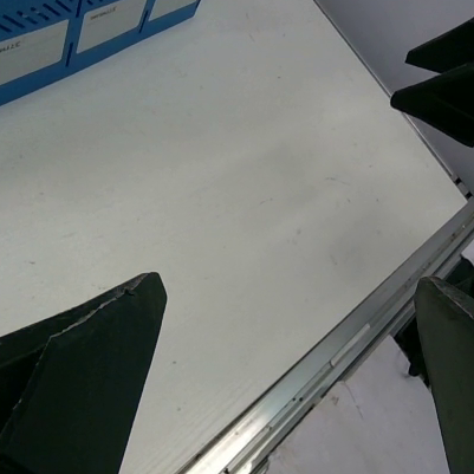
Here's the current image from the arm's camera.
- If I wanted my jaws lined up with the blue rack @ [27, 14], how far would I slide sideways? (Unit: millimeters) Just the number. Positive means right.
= -207
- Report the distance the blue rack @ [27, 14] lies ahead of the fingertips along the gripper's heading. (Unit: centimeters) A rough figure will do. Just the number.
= 27
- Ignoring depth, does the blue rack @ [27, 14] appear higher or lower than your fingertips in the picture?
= higher
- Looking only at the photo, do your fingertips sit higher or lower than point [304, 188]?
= lower
